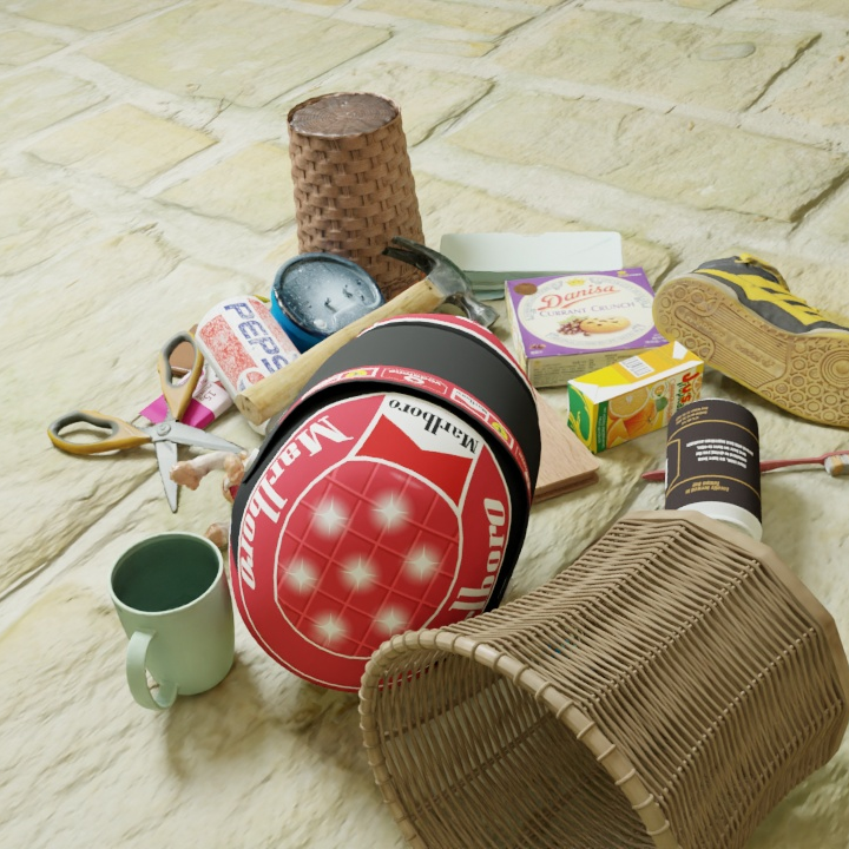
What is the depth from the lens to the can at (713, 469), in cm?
86.0
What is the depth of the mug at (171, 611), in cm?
78.7
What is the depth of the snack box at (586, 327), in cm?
108.5
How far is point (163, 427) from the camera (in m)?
1.036
